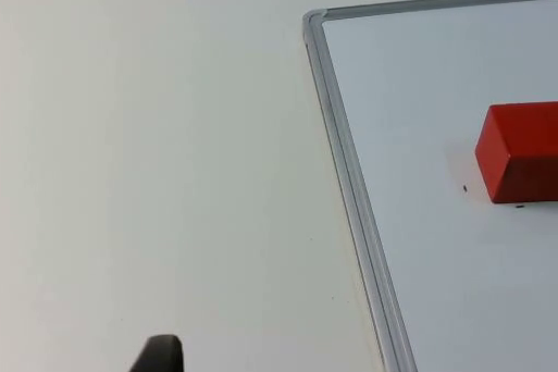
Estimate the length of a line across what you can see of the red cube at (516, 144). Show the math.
Real span ≈ 6.8 cm
Edges: (516, 103), (516, 202)
Span in the image = 202 - 103 = 99 px
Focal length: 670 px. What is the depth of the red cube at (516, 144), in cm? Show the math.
Distance from the camera = focal length · real span / span in the image = 670 · 6.8 / 99 = 46.0 cm
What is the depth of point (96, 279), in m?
0.459
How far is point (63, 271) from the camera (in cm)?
46.5
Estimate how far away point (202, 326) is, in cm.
43.1
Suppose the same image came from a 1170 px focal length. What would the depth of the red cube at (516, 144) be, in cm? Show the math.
Distance from the camera = focal length · real span / span in the image = 1170 · 6.8 / 99 = 80.4 cm
